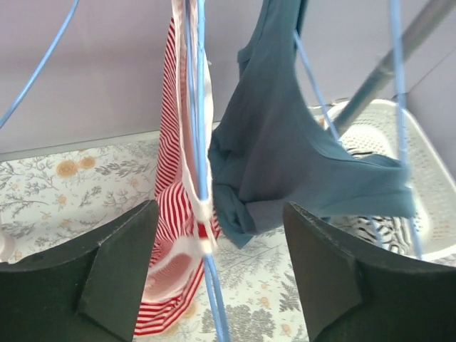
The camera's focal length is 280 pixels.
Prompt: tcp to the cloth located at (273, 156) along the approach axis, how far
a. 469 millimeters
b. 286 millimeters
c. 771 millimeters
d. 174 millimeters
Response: d

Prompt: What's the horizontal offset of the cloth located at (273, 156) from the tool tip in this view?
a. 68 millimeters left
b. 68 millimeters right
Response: b

